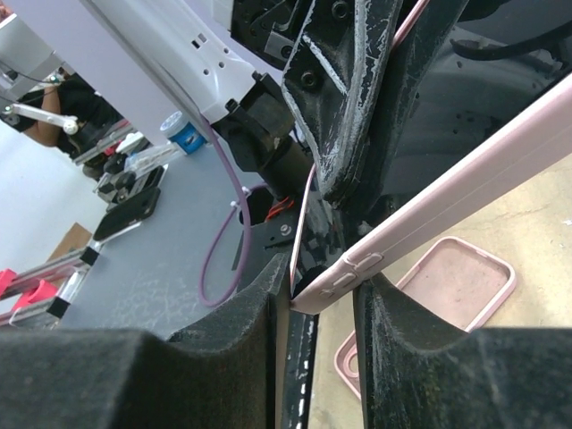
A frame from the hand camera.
Would you say pixel (332,309) is behind pixel (189,277), depth-wise, from the camera's view?
No.
Would you say pixel (356,212) is behind pixel (62,125), depth-wise, from the camera's view?
No.
Would you say pixel (469,37) is behind pixel (302,46), depth-wise, from the camera's view?
No.
Please report the distance between the lens and pixel (365,349).
9.5 cm.
